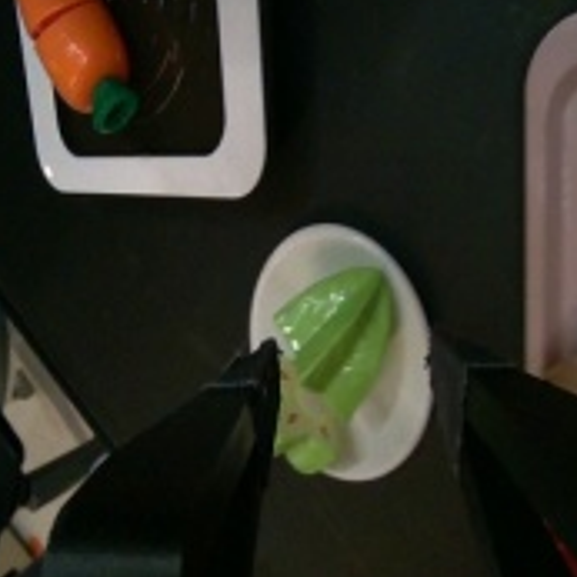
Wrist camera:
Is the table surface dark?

Yes, it's dark

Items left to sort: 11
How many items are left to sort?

There are 11 items left to sort.

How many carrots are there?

One carrot

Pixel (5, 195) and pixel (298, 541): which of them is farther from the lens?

pixel (5, 195)

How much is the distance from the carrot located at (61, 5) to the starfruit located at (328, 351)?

6.2 inches

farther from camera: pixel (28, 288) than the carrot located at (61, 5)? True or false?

true

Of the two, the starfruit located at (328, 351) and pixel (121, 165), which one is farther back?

pixel (121, 165)

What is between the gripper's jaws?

The gripper's jaws are on either side of a white oval dish with a green toy on it, but it isn't clear that they are gripping it.

